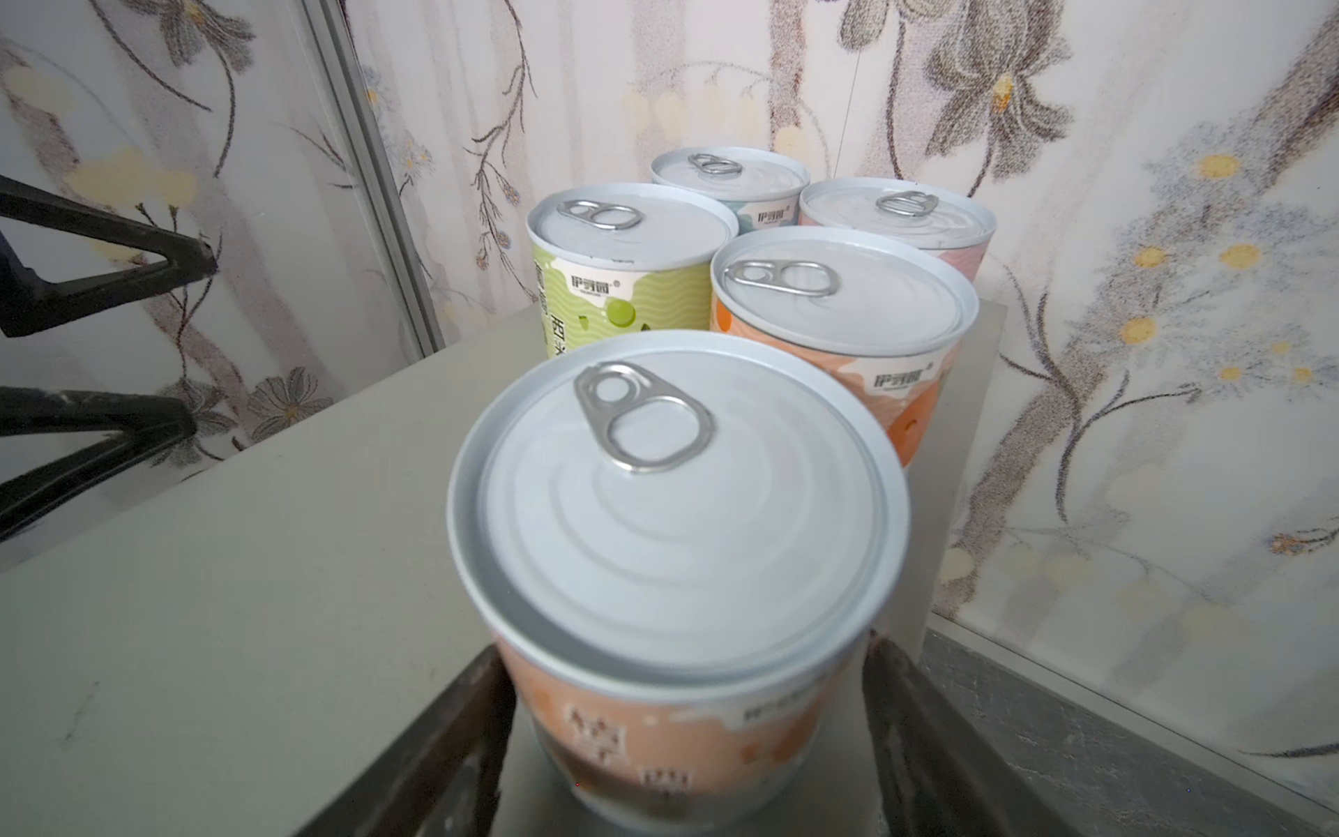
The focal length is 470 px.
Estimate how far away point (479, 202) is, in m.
0.60
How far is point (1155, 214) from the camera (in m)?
0.30
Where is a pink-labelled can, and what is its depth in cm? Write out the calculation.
Position in the image: (941, 222)
Edge pixels: (809, 185), (987, 245)
Apparent size = sqrt((987 - 809)**2 + (245 - 185)**2) = 188 px
True size ~ 7.5 cm
Depth = focal length * true size / apparent size = 470 * 7.5 / 188 = 18.8 cm
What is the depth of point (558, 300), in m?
0.16
